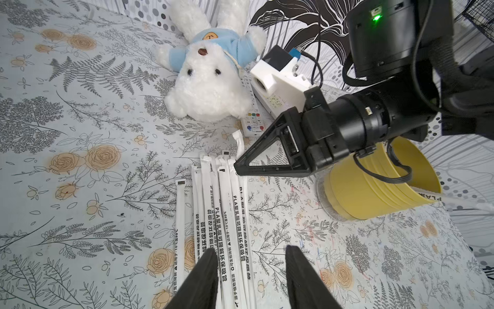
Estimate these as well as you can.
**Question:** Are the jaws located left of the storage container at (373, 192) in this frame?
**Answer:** yes

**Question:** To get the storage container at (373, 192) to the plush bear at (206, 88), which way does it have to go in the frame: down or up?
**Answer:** up

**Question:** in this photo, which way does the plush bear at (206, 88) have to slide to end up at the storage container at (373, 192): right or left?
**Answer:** right

